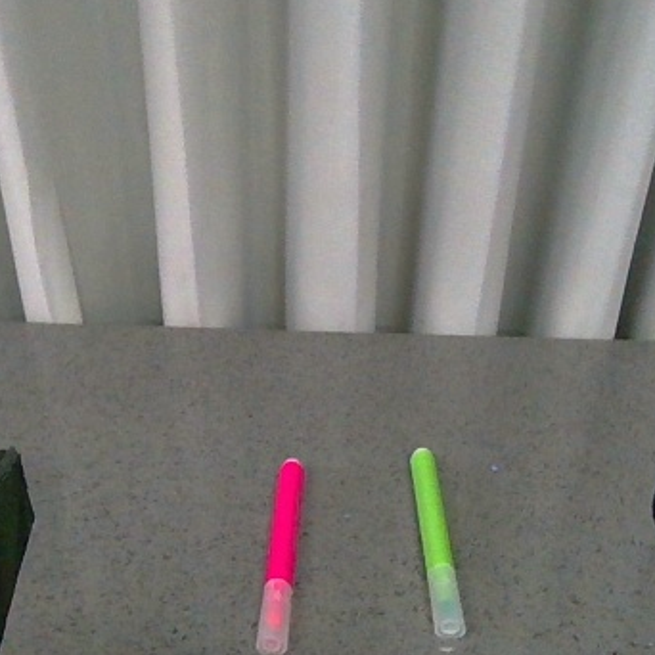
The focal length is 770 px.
[request] Say the depth of the pink pen at pixel column 280, row 550.
(A) 239mm
(B) 421mm
[reply] (B) 421mm
[request] Which direction along the image's vertical axis must the gripper shift to point at the pink pen at pixel column 280, row 550?
(A) down
(B) up
[reply] (A) down
